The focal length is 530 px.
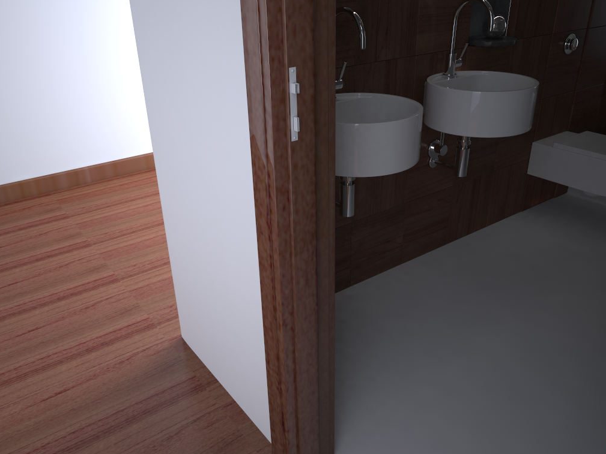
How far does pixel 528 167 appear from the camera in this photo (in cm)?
288

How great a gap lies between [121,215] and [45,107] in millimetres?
864

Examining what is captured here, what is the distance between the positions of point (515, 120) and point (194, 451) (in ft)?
5.13

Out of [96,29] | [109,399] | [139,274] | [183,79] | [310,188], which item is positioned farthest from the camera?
[96,29]

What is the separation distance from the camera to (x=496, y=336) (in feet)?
6.64

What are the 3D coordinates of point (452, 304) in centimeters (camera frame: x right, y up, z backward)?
(62, -32, -222)

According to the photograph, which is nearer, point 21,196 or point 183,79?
point 183,79

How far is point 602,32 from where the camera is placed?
2.83 meters

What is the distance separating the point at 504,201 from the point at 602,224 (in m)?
0.53

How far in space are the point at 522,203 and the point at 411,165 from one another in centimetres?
158

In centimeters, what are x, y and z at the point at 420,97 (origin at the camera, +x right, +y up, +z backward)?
(48, 53, -220)

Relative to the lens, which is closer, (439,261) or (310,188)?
(310,188)

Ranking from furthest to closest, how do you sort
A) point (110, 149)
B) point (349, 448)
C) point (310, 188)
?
1. point (110, 149)
2. point (349, 448)
3. point (310, 188)

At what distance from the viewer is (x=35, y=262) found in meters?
2.61

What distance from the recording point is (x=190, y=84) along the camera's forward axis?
135 cm

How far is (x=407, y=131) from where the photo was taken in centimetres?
161

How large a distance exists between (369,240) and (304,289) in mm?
1183

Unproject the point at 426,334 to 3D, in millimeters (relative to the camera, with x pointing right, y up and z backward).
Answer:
(474, -414, -2049)

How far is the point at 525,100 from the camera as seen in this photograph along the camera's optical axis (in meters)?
1.93

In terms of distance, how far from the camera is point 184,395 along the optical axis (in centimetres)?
178

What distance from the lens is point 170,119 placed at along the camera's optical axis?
1.52 metres

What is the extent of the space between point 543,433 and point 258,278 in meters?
1.01

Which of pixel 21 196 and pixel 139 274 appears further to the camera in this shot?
pixel 21 196
